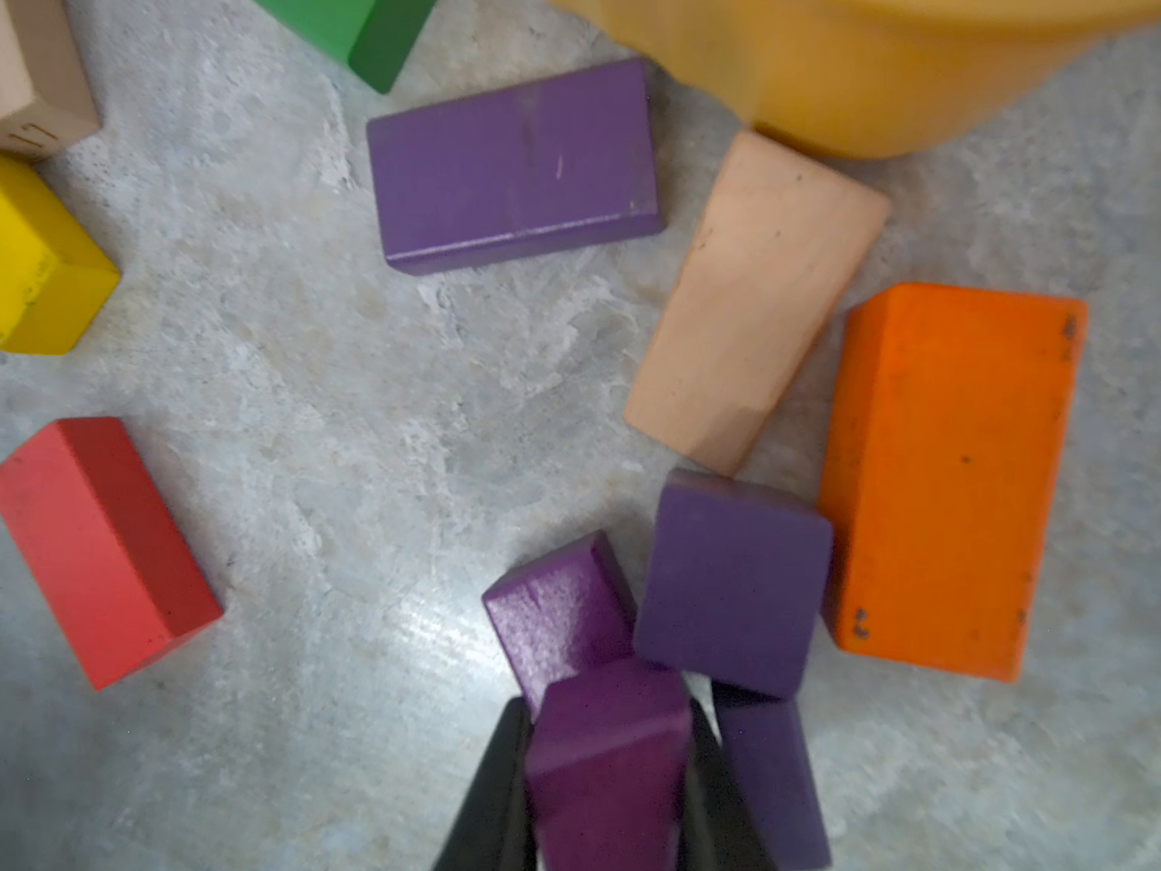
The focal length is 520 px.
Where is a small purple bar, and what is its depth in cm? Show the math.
Pixel: (511, 173)
Endpoints: (376, 194), (651, 144)
Span in pixels = √((651 - 376)² + (194 - 144)²) = 280 px
Real span ≈ 5.6 cm
Depth = focal length · real span / span in pixels = 520 · 5.6 / 280 = 10.4 cm
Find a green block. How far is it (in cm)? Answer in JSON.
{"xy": [357, 10], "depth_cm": 10.1}
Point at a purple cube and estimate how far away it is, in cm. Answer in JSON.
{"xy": [562, 607], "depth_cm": 10.1}
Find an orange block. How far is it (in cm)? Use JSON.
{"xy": [952, 398], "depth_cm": 8.1}
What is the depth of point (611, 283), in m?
0.110
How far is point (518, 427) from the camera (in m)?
0.115
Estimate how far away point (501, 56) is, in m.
0.109
